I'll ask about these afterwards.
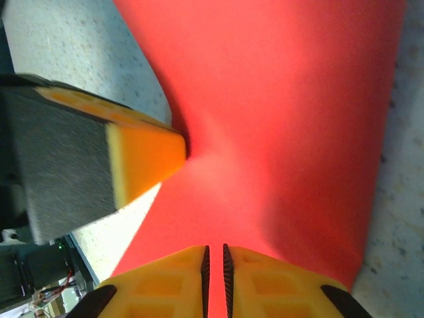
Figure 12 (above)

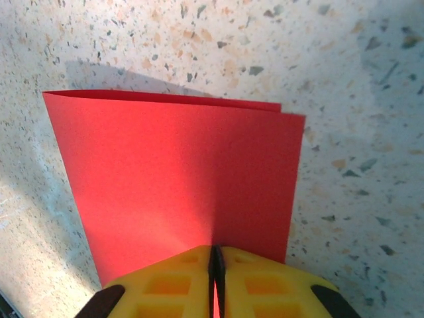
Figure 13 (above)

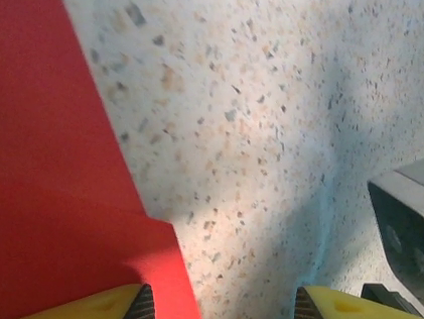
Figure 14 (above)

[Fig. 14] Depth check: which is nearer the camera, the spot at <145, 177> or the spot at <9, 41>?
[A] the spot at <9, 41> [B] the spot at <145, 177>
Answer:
A
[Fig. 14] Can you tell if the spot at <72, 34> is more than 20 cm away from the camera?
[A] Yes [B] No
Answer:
B
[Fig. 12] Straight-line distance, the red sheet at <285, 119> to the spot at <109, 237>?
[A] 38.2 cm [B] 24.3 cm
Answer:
B
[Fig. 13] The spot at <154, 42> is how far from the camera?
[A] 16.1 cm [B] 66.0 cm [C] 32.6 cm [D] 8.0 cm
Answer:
D
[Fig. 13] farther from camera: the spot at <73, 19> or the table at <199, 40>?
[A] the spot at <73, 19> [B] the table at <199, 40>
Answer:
A
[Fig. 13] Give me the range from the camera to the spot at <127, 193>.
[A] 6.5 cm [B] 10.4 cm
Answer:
B
